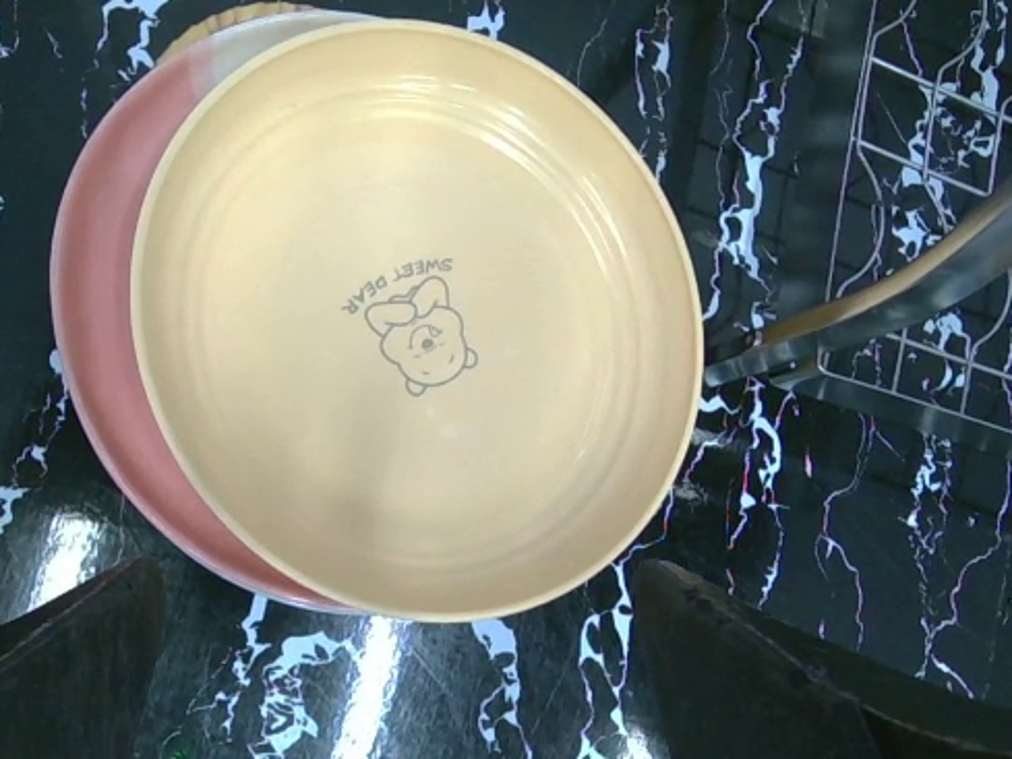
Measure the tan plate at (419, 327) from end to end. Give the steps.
Real span ≈ 19.4 cm
Endpoints: (417, 23), (417, 617)
Span in the image = 617 − 23 = 594 px
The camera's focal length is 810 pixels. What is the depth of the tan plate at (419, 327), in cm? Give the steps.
Distance = focal length × real span ÷ span in the image = 810 × 19.4 ÷ 594 = 26.5 cm
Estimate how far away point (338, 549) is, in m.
0.267
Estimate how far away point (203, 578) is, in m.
0.324
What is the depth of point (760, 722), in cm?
10.0
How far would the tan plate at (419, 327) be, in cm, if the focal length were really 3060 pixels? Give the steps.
Distance = focal length × real span ÷ span in the image = 3060 × 19.4 ÷ 594 = 99.9 cm
